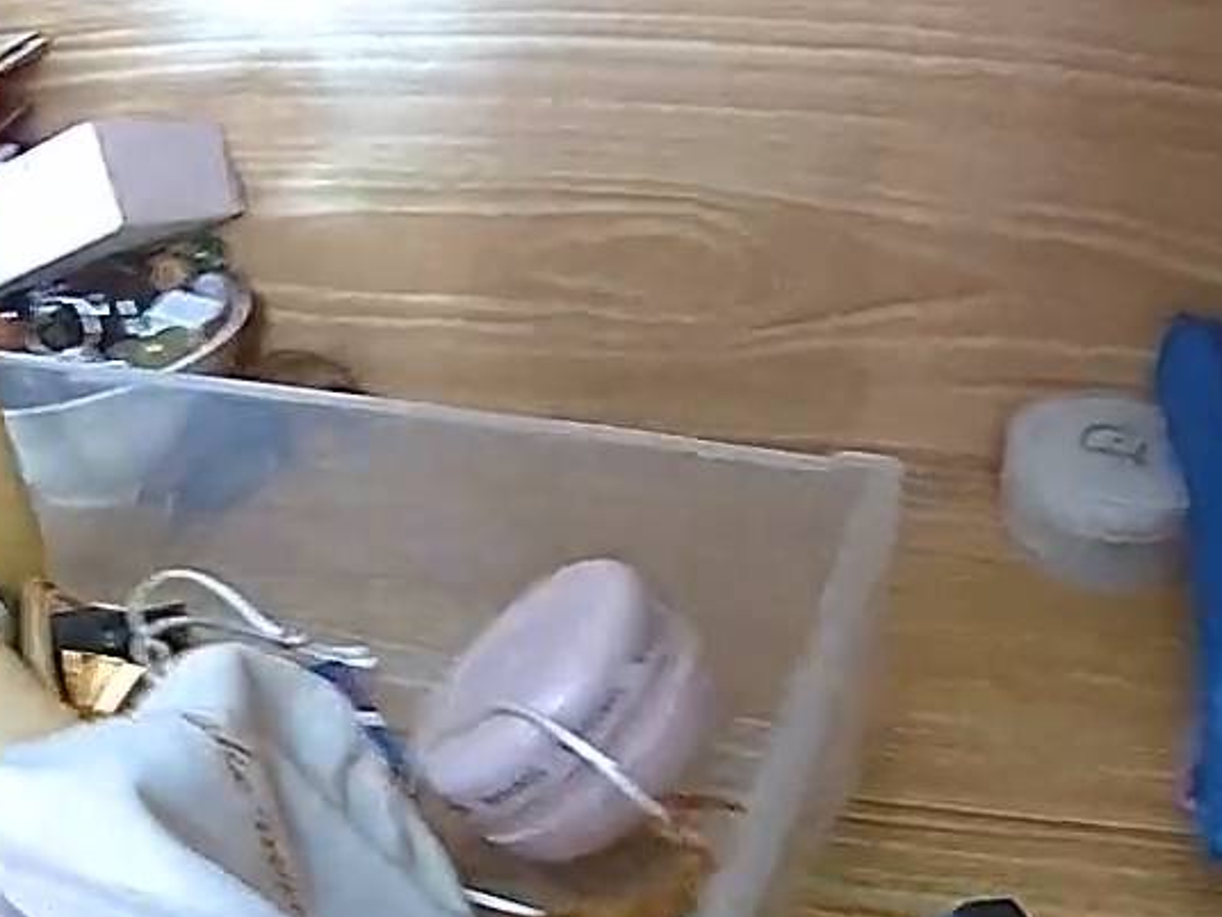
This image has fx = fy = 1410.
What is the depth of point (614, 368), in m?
0.456
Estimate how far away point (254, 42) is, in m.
0.433
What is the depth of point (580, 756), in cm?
25.8
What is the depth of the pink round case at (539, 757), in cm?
28.7
